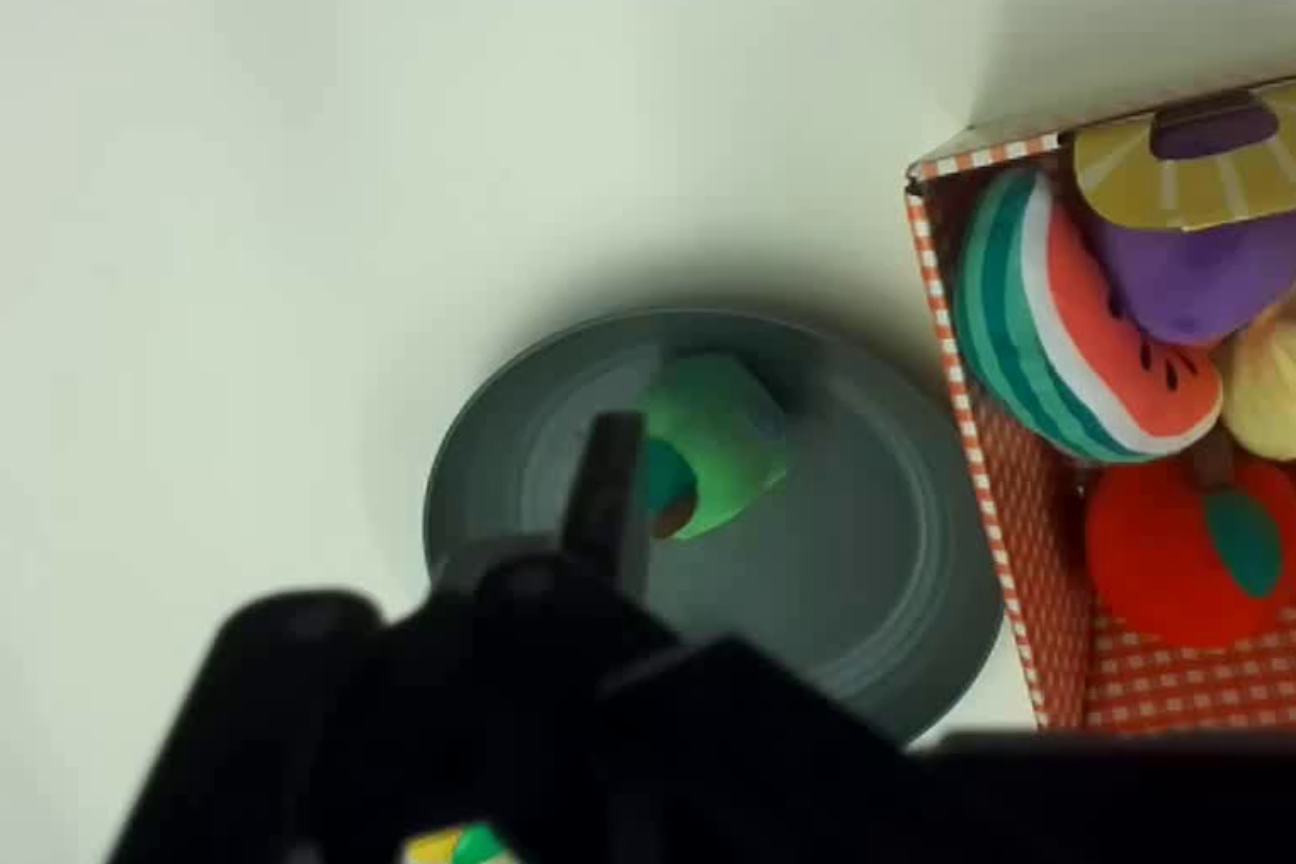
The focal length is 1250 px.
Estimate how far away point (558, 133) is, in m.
0.504
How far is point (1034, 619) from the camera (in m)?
0.453
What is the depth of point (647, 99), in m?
0.493
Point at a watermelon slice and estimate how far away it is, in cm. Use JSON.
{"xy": [1113, 390], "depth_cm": 38.6}
